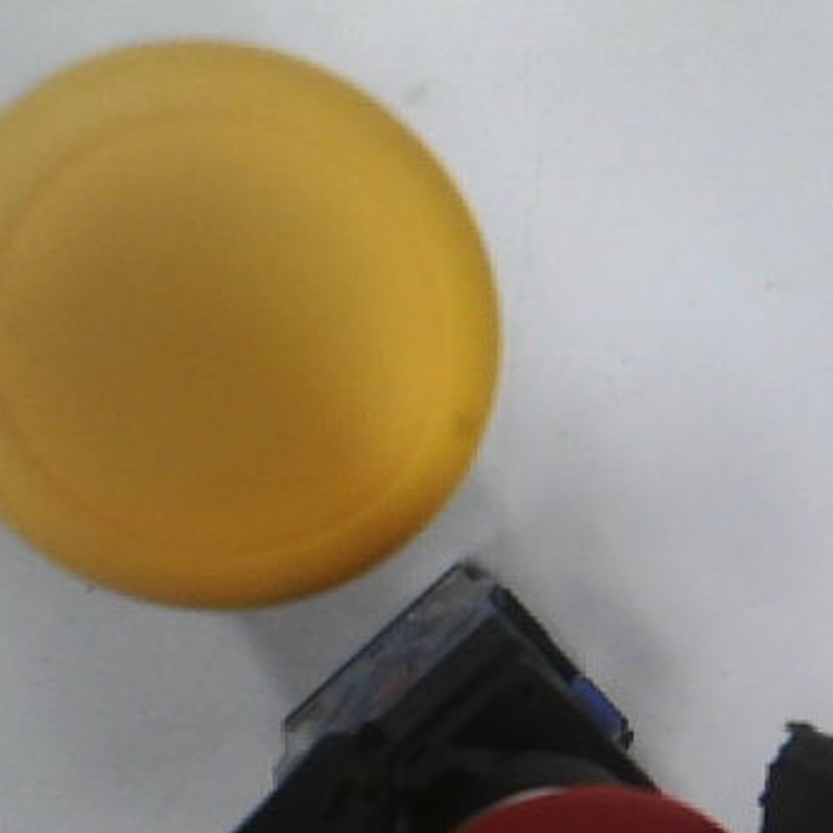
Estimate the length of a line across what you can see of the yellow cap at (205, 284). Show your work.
Actual span: about 3.7 cm
Edges: (205, 44), (205, 604)
Span in pixels = 604 - 44 = 560 px
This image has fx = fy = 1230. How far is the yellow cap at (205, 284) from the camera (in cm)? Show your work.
Depth = focal length * actual span / span in pixels = 1230 * 3.7 / 560 = 8.1 cm
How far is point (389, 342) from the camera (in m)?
0.086
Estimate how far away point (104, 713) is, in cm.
16.1
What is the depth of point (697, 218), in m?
0.172
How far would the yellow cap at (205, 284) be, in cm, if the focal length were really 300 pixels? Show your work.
Depth = focal length * actual span / span in pixels = 300 * 3.7 / 560 = 2.0 cm
